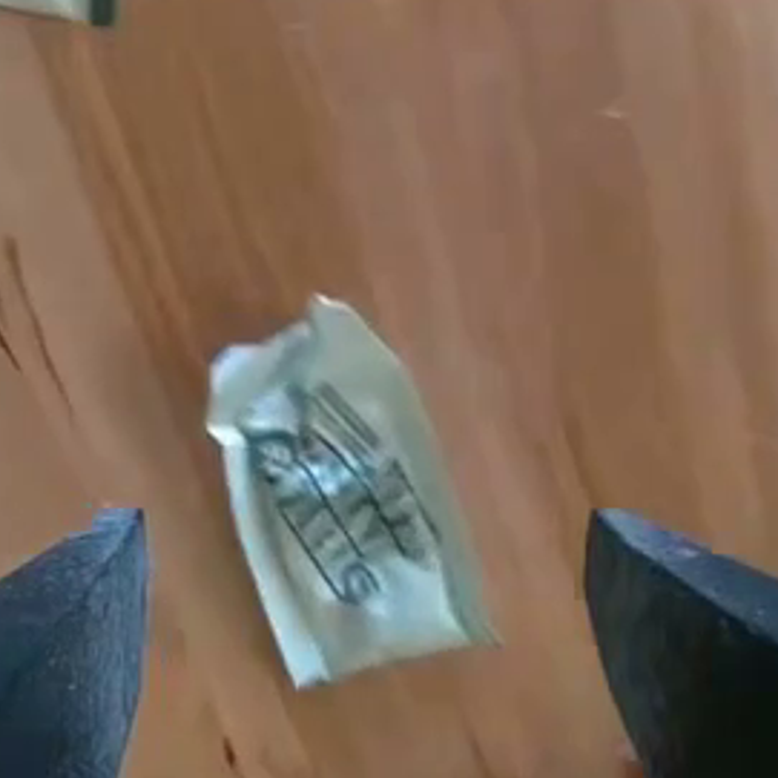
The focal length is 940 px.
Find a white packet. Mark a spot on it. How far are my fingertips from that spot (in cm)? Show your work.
Where the fingertips would meet: pixel (379, 547), depth ≈ 10.9 cm
White packet: pixel (317, 420), depth ≈ 13.2 cm
Ahead = object depth - fingertip depth = 13.2 - 10.9 = 2.3 cm
Right of the fingertips ≈ -0.6 cm
Down from the fingertips ≈ -1.4 cm
Distance = √(ahead² + right² + down²) = √(2.3² + (-0.6)² + (-1.4)²) = 2.8 cm
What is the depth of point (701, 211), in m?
0.121
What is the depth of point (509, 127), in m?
0.118
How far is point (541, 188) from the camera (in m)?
0.120
